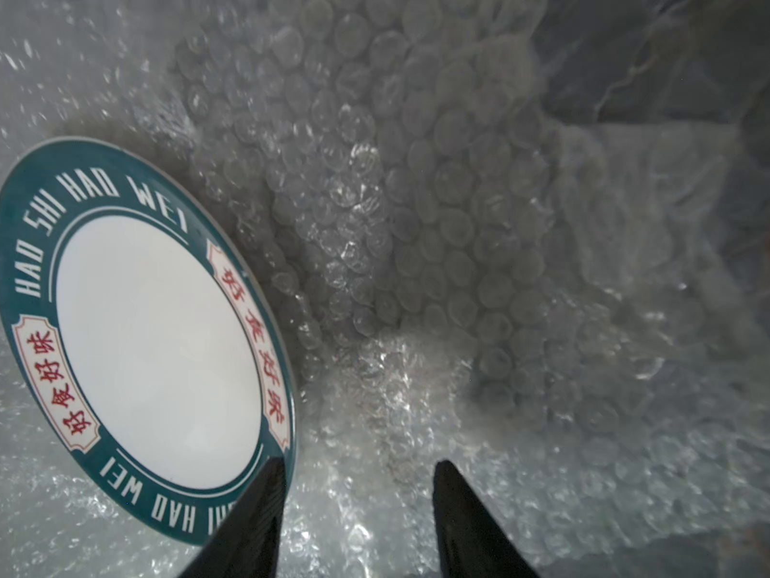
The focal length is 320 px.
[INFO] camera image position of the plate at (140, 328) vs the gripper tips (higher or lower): higher
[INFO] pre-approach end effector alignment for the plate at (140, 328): left by 106 millimetres, up by 6 millimetres
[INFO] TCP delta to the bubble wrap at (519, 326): right by 45 millimetres, up by 35 millimetres, forward by 20 millimetres
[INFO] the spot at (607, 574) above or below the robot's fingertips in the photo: below
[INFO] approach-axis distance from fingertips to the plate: 64 millimetres
